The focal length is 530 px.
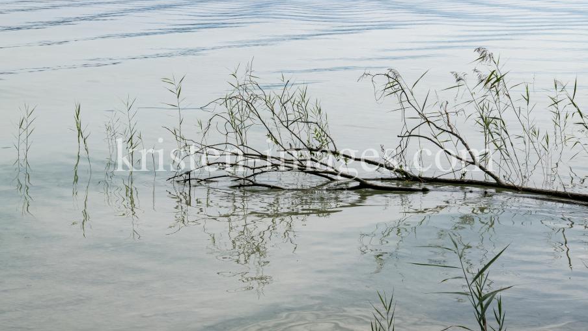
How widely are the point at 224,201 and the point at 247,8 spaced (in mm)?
30229

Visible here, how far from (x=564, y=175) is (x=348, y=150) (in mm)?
2861

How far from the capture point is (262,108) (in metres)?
9.75

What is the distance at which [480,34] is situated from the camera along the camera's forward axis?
72.1 feet

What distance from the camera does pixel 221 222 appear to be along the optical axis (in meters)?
5.12

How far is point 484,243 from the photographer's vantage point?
4464mm

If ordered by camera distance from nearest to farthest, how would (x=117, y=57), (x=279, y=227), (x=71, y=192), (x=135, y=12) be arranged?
(x=279, y=227) < (x=71, y=192) < (x=117, y=57) < (x=135, y=12)

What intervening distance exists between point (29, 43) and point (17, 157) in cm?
1252

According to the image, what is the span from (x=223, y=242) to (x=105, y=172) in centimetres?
289

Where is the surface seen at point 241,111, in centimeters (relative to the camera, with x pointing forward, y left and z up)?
(729, 71, 74)

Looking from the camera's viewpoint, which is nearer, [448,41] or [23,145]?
[23,145]

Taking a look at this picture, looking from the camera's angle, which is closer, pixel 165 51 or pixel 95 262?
pixel 95 262

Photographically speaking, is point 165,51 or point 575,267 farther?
point 165,51

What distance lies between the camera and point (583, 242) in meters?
4.34

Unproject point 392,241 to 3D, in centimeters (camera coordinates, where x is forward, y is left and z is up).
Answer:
(462, -85, -66)

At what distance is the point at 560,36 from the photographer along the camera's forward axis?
21.0m

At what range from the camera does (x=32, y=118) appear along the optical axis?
945 centimetres

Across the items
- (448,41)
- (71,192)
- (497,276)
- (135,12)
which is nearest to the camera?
(497,276)

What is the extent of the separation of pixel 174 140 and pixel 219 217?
3.47 m

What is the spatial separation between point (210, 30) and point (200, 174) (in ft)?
57.9

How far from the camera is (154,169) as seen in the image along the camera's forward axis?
23.1 feet

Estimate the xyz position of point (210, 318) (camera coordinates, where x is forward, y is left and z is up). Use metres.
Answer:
(3.39, 0.53, -0.97)

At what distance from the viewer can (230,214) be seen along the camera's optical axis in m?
5.31
